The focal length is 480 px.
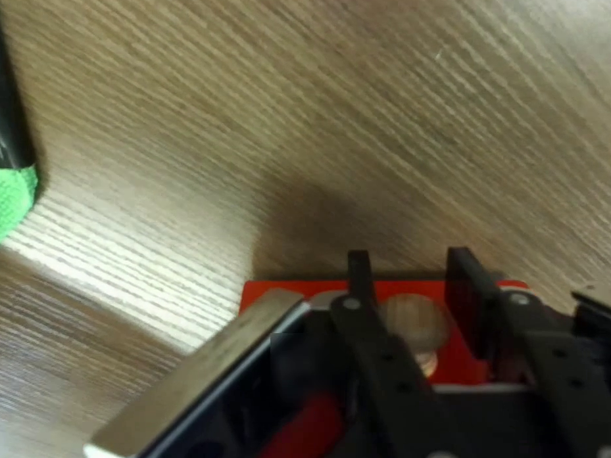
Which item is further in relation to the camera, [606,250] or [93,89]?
[606,250]

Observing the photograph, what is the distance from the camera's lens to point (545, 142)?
0.175 m

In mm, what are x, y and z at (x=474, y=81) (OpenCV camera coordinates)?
(59, -52, 165)

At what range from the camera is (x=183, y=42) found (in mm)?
164

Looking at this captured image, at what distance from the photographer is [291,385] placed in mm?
99

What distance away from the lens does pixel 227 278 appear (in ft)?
0.691

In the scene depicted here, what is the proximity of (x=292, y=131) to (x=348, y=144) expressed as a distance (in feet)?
0.070

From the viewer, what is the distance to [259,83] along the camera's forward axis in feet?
0.553

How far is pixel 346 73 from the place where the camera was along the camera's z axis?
166 mm

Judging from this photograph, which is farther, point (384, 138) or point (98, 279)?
point (98, 279)

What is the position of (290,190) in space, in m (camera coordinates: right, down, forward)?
(-0.006, -0.015, 0.188)

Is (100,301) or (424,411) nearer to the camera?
(424,411)

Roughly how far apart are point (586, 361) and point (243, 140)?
131mm

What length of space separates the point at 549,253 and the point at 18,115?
21.1 cm

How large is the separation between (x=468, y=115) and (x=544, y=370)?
10.7 cm

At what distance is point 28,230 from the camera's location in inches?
7.95

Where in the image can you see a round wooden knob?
(416,319)

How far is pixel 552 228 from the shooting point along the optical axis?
0.192 metres
